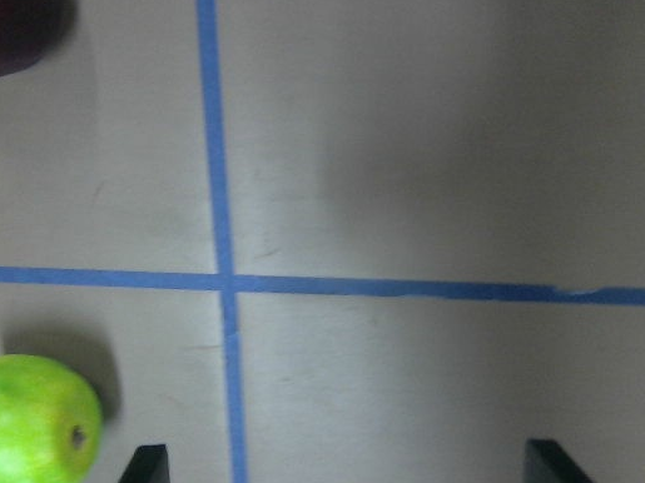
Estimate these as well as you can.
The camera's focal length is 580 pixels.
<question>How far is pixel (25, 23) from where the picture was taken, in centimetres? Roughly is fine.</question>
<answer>It's about 26 cm away.</answer>
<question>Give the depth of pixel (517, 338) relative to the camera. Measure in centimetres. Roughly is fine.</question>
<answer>32 cm.</answer>
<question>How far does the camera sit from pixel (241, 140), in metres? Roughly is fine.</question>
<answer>Around 0.30 m.</answer>
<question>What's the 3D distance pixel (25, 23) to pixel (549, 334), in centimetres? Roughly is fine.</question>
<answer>Just about 30 cm.</answer>
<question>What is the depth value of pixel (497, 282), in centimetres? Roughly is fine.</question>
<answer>31 cm.</answer>
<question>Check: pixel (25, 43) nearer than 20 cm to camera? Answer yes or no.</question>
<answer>no</answer>
